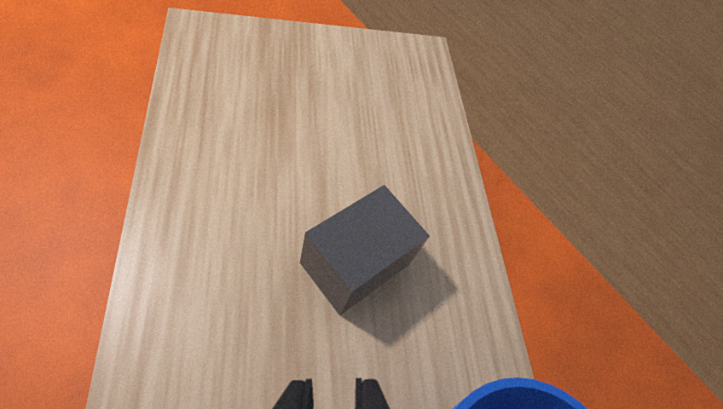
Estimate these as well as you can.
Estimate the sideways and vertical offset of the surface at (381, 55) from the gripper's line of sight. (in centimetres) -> 2.2 centimeters right / 8.3 centimeters up
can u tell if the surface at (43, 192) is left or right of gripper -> Left
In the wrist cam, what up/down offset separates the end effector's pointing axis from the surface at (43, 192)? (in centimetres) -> 1.7 centimeters up
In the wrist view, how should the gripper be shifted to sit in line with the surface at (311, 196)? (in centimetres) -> 2.3 centimeters left / 0.6 centimeters up
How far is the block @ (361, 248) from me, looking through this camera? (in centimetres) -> Around 21.6 centimeters
